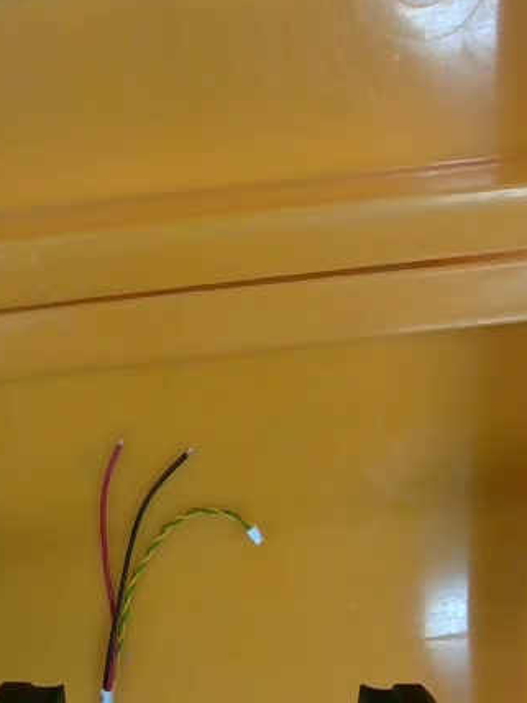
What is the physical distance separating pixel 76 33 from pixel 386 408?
0.15 metres

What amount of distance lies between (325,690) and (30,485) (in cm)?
14.4

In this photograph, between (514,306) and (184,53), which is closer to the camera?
(514,306)

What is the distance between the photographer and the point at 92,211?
7.86 inches

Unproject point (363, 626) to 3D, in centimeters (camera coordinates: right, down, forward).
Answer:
(3.9, 10.7, 25.0)

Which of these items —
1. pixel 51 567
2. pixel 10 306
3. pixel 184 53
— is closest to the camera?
pixel 10 306

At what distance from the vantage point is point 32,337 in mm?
144

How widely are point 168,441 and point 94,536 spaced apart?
0.05m

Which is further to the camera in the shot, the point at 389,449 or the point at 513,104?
the point at 389,449

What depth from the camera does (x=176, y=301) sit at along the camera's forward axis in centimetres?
14.6

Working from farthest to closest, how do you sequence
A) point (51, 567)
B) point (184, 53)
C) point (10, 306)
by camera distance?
point (51, 567), point (184, 53), point (10, 306)

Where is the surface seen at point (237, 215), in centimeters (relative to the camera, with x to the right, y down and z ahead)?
(-0.6, -3.0, 14.7)

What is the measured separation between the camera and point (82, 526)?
0.742 ft

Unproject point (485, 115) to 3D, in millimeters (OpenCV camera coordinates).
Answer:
(68, -72, 208)

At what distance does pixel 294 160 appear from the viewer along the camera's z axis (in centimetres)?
20.5

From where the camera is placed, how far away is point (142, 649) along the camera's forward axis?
24.1 centimetres

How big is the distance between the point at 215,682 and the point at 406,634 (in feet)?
0.26

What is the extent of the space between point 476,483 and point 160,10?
188 mm

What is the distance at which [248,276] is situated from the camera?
0.15 m

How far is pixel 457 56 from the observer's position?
203 millimetres

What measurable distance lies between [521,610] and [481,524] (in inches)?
1.73

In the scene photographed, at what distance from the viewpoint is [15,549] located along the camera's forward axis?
225mm

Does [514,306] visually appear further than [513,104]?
No
